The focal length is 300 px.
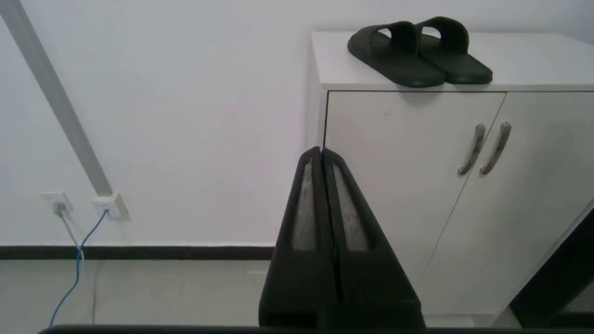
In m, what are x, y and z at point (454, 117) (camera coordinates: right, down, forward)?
(0.203, -0.065, 0.379)

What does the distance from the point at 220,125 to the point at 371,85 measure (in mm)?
396

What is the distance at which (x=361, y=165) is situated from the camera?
418 mm

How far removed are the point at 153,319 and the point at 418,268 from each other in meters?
0.68

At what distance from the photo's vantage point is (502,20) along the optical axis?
21.90 inches

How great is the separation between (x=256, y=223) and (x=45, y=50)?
1.923 feet

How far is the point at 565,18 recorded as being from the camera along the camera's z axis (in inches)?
22.03

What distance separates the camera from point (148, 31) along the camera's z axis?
54.5 cm

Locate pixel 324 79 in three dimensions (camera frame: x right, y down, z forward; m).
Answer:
(0.035, -0.103, 0.347)

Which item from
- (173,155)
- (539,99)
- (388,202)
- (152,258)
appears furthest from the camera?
(152,258)

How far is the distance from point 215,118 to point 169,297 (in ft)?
1.77

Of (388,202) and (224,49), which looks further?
(224,49)

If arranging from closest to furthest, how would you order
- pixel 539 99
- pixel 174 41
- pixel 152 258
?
1. pixel 539 99
2. pixel 174 41
3. pixel 152 258

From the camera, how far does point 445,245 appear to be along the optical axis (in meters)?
0.54

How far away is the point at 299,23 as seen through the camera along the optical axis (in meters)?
0.55

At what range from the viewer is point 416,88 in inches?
13.80

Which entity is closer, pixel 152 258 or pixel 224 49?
pixel 224 49

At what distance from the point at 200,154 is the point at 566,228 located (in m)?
0.73

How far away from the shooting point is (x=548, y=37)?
554 millimetres

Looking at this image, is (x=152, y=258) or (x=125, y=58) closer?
(x=125, y=58)

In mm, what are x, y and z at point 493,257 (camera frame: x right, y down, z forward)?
(382, 170, 569)

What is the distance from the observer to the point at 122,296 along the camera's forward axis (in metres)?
0.84

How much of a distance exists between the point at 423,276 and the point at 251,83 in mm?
521
